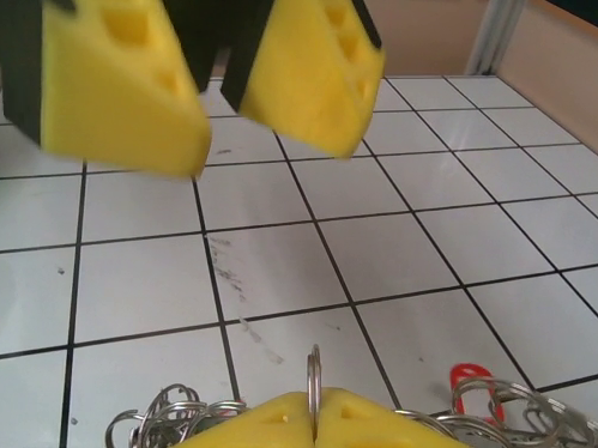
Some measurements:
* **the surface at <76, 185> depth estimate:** 437 mm
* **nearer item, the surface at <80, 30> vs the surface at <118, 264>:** the surface at <80, 30>
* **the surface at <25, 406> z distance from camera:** 274 mm
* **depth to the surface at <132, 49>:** 102 mm
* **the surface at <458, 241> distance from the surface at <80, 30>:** 393 mm
